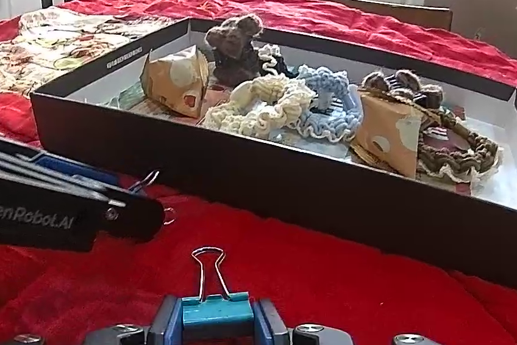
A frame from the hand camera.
Operator: For the tan foil snack packet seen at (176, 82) to end up at the shallow black-rimmed cardboard tray seen at (511, 233), does it shift right or left?
Robot: right
Operator: is the tan foil snack packet down or up from the teal binder clip in the frame
Robot: up
Operator: Going by the photo, to move the shallow black-rimmed cardboard tray seen at (511, 233) to where the teal binder clip is, would you go right or left?
Robot: left
Operator: On screen, must the teal binder clip move down or up to reach the shallow black-rimmed cardboard tray seen at (511, 233)?
Robot: up
Operator: Suppose the teal binder clip doesn't move. Would the tan foil snack packet have to travel farther from the camera or closer to the camera to reach it?
Robot: closer
